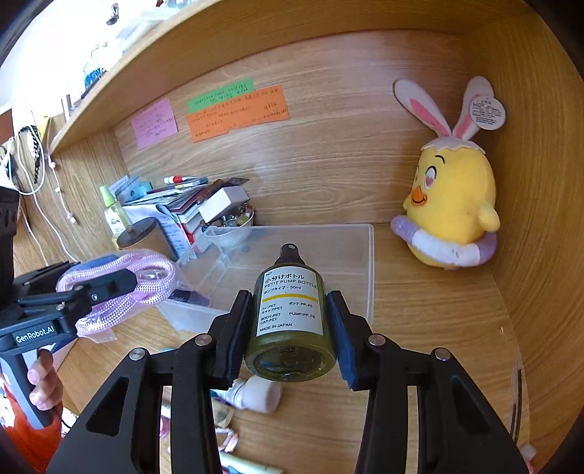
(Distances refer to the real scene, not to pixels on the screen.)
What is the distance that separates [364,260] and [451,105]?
29.5cm

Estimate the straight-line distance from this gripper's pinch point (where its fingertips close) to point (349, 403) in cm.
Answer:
13.7

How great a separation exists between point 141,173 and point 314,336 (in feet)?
1.989

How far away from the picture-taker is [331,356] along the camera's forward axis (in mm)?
84

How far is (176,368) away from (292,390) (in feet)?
0.584

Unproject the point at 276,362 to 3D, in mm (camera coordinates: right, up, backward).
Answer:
(-5, -52, -88)

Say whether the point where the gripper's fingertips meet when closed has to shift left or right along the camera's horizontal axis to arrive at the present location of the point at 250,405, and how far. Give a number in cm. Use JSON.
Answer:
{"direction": "left", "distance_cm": 3.4}

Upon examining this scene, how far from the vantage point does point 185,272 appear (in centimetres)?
30.4

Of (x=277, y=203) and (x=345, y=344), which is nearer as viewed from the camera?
(x=345, y=344)

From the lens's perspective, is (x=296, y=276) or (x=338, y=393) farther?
(x=338, y=393)

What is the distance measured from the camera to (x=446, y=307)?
0.222 meters

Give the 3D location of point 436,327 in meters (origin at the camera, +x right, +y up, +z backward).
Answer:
(0.173, -0.100, -0.206)

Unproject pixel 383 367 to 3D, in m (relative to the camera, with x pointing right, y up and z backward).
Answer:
(0.032, -0.042, -0.061)

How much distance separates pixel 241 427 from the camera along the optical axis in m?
0.164

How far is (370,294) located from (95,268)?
0.253m

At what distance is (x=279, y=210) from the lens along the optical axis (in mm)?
449

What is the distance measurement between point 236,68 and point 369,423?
445mm

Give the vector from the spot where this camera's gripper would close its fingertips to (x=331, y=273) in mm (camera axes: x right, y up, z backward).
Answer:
(63, -9, -195)

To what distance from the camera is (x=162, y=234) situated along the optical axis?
38.1 cm

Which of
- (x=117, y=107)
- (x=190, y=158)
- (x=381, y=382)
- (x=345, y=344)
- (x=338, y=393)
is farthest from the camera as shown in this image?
(x=190, y=158)

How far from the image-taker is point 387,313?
0.246 m

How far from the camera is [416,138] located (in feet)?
0.971

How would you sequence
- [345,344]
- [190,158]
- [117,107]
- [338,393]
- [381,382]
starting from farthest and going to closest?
[190,158] → [117,107] → [338,393] → [345,344] → [381,382]

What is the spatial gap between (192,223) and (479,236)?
0.469 metres

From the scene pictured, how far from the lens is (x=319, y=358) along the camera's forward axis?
0.283 ft

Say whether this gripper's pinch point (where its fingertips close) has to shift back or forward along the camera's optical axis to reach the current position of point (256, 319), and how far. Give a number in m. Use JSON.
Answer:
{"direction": "back", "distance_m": 0.035}

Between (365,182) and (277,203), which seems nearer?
(365,182)
